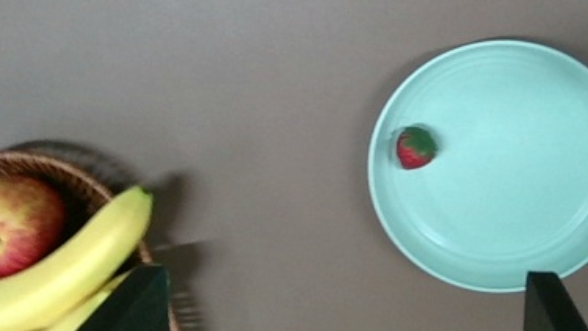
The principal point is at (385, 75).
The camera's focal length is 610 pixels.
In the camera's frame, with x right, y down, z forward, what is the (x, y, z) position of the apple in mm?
(-275, 109, 438)

